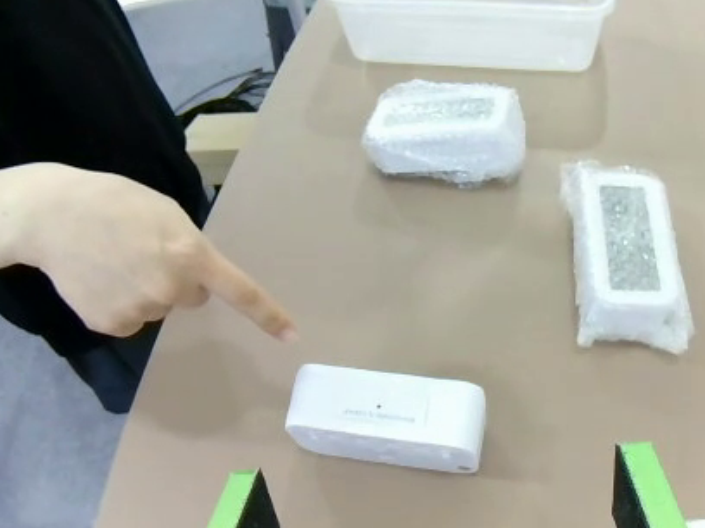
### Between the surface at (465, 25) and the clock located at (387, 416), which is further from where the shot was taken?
The surface at (465, 25), by depth.

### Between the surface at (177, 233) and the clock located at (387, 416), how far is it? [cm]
That's roughly 17.9 centimeters.

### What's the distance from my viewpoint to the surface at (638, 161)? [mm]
Close to 590 millimeters.

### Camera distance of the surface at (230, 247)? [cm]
The depth is 61.5 centimeters.

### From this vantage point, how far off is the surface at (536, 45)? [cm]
65.8 centimeters or so.

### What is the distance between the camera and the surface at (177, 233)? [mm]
354 millimeters.

